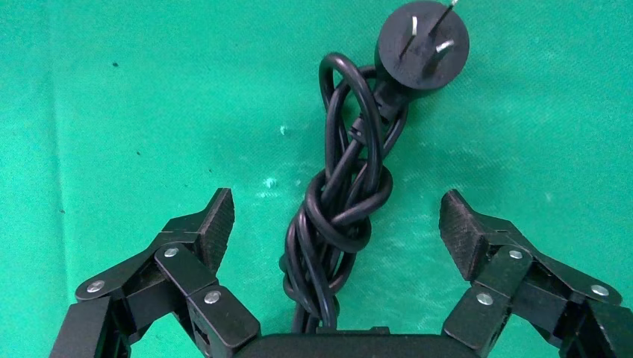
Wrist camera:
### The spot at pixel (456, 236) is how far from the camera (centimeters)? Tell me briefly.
Somewhere near 14.0 cm.

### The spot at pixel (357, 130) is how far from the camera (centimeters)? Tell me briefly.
Somewhere near 14.1 cm.

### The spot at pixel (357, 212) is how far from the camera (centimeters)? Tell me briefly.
Somewhere near 14.1 cm.

